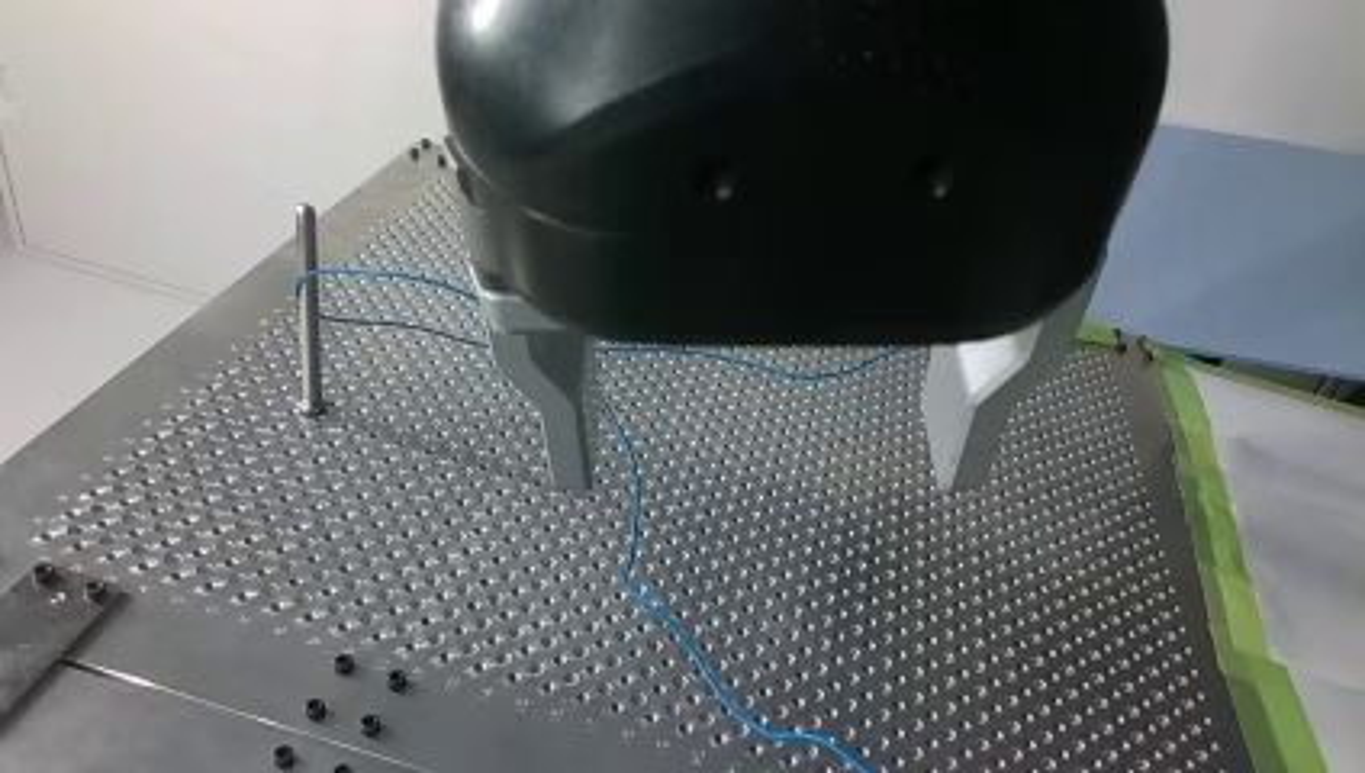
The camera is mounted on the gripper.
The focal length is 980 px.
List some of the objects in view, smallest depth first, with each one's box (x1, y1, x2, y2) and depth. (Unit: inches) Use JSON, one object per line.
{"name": "metal plate", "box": [0, 564, 122, 725], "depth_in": 20.3}
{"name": "metal rod", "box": [296, 203, 325, 419], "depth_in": 24.3}
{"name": "green tape", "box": [1153, 348, 1326, 773], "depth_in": 24.9}
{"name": "metal plate", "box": [0, 158, 1246, 770], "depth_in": 26.7}
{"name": "green tape", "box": [1075, 322, 1117, 348], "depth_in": 40.5}

